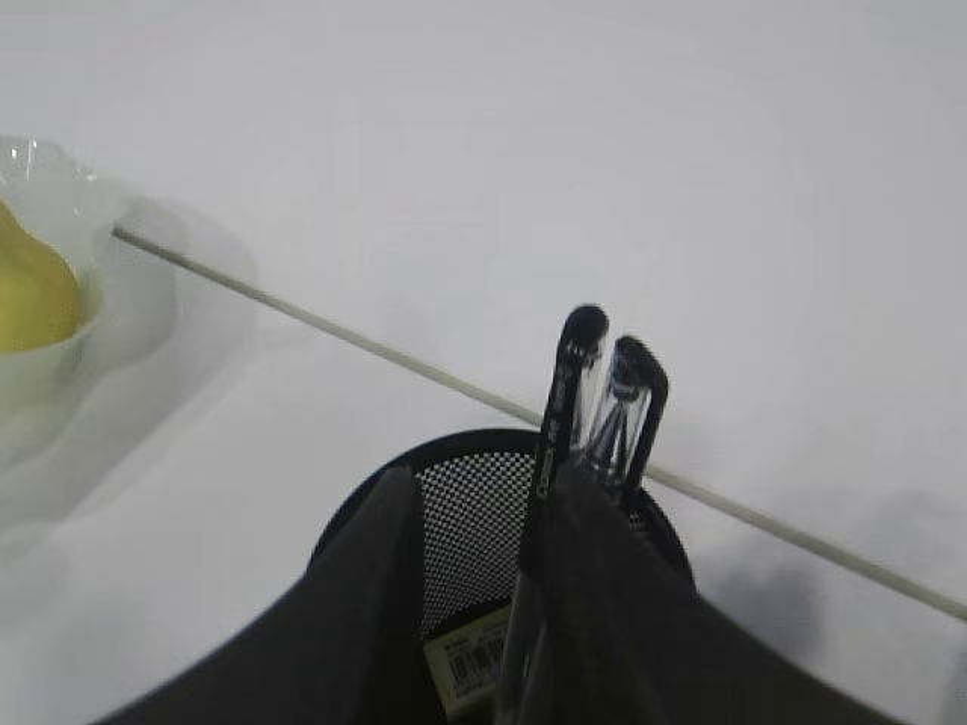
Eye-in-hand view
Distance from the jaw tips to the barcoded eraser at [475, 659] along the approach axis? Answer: about 1.9 inches
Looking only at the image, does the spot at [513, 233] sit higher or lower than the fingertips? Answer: higher
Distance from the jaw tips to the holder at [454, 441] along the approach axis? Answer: about 2.1 inches
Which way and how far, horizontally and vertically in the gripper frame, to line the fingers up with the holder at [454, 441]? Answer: left 0.2 inches and down 1.0 inches
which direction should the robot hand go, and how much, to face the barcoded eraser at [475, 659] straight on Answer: left 0.0 inches and down 3.6 inches
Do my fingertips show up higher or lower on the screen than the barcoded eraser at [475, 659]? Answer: higher
